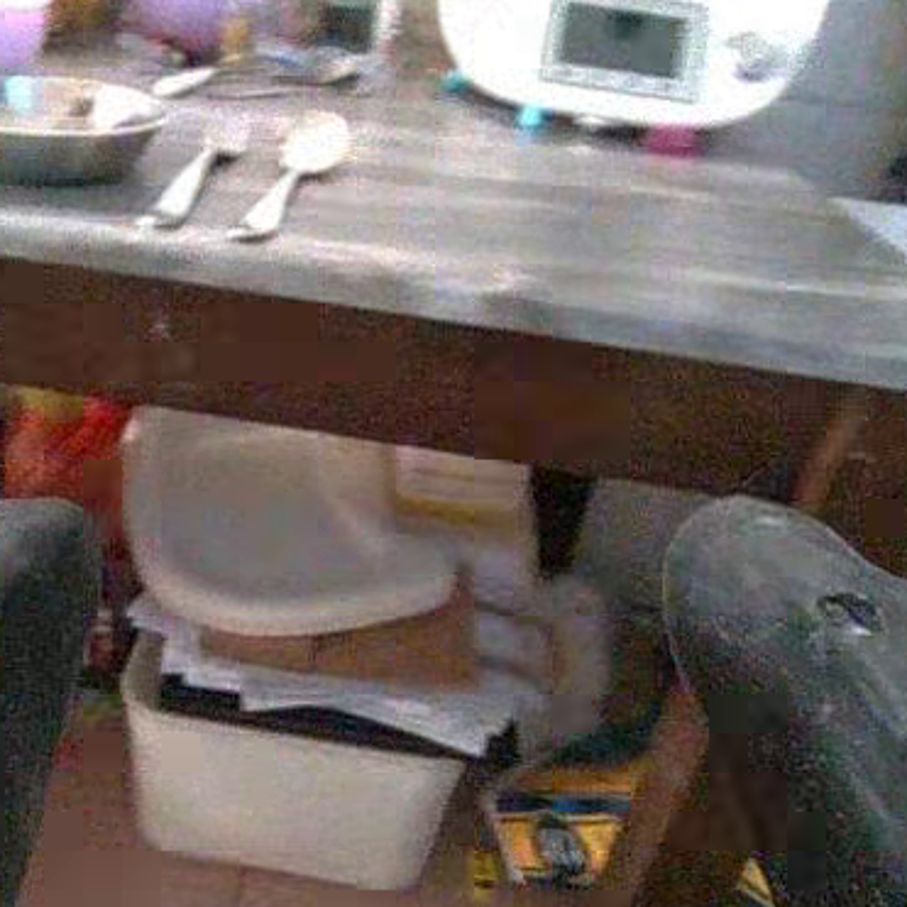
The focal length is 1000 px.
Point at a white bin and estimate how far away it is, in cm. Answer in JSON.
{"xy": [326, 810], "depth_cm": 94.2}
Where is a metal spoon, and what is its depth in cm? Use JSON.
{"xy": [223, 150], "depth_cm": 55.5}
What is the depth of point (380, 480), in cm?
108.7
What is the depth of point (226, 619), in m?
0.903
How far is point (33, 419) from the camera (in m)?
1.091
